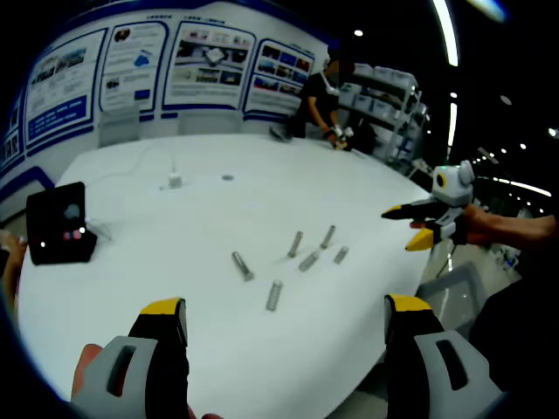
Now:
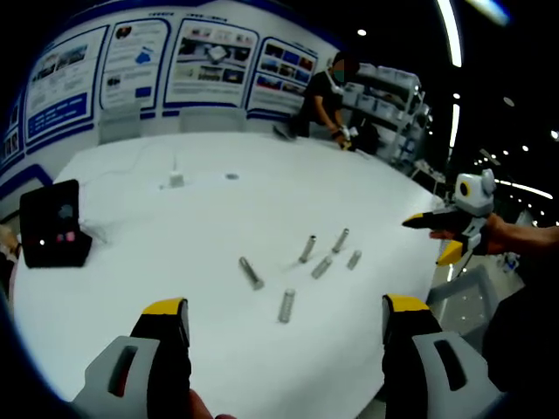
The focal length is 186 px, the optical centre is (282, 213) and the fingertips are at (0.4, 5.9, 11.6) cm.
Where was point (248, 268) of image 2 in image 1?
[240, 261]
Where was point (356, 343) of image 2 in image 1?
[341, 332]
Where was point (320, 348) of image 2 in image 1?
[306, 336]
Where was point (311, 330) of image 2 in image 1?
[297, 319]
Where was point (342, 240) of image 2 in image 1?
[329, 236]
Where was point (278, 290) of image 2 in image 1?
[267, 281]
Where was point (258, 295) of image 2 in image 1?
[249, 286]
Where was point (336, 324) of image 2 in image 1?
[321, 314]
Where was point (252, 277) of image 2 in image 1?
[243, 269]
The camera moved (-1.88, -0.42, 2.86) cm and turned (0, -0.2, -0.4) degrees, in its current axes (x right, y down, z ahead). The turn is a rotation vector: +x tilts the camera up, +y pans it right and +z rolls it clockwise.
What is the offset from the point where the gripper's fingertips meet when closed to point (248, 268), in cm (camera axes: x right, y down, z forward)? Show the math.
Same point in image 1: (240, 261)
Lens distortion: small
With the camera's turn undone = (240, 261) rotated by (0, 0.2, 0.4) degrees = (240, 261)
Parallax in x = 240 - 248 = -8 px, too small to triangulate
Estimated depth ≈ 27.5 cm
Right of the camera ≈ -5.2 cm
Down from the camera ≈ 8.4 cm
Offset = (right, down, depth) - fingertips = (-5.2, 8.4, 27.5) - (0.4, 5.9, 11.6) = (-5.6, 2.5, 15.9) cm
Between the fingers? no
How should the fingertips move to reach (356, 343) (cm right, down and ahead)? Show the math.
Same point in image 1: (341, 332)
Lens distortion: too large to triangulate
Estimated depth ≈ 21.1 cm
Right of the camera ≈ 11.1 cm
Down from the camera ≈ 19.4 cm
Offset = (right, down, depth) - fingertips = (11.1, 19.4, 21.1) - (0.4, 5.9, 11.6) = (10.7, 13.5, 9.5) cm
Between the fingers? no
